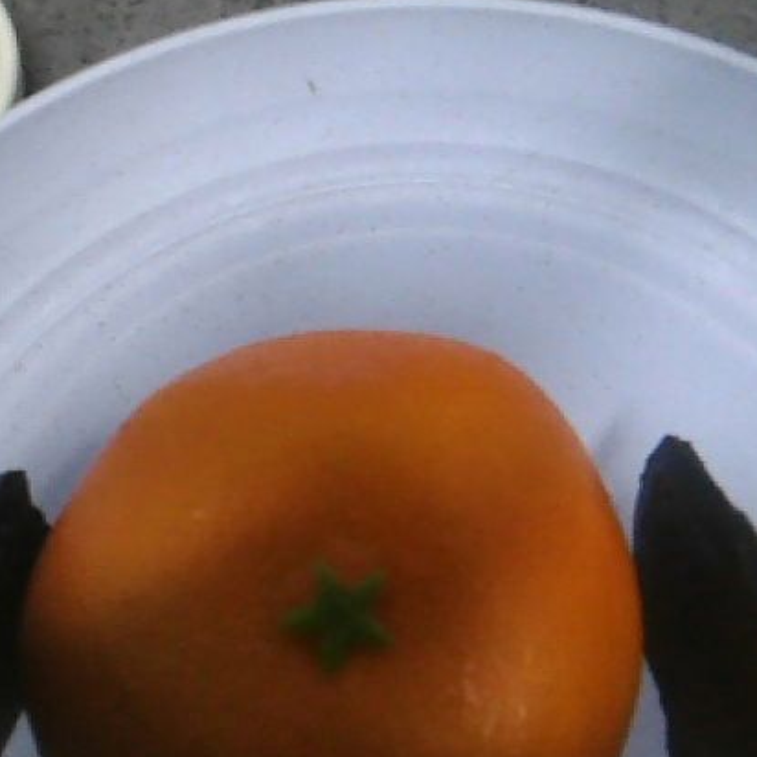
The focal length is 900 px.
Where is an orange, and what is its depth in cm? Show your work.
Location: (388, 473)
Edges: (33, 580), (634, 580)
Size in the image = 634 - 33 = 601 px
Real size ~ 6.4 cm
Distance = focal length * real size / size in the image = 900 * 6.4 / 601 = 9.6 cm
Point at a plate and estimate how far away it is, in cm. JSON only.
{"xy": [599, 197], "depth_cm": 16.3}
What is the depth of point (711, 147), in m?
0.156
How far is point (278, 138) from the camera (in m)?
0.159
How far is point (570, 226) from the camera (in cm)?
16.3
